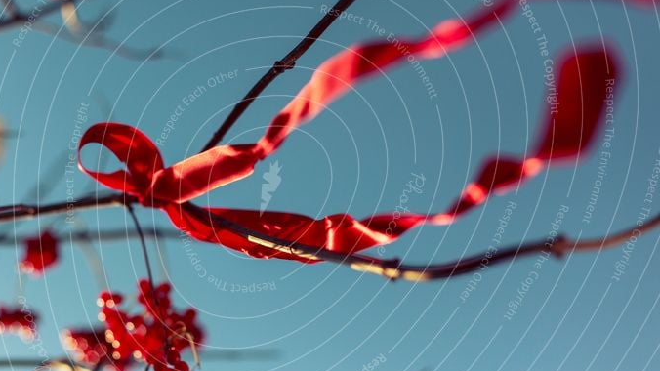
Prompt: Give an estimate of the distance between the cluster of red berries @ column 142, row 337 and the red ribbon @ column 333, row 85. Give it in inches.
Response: Approximately 7.4 inches.

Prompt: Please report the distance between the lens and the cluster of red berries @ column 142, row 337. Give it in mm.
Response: Approximately 522 millimeters.

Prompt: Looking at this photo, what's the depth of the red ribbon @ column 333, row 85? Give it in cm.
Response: Approximately 51.1 centimeters.

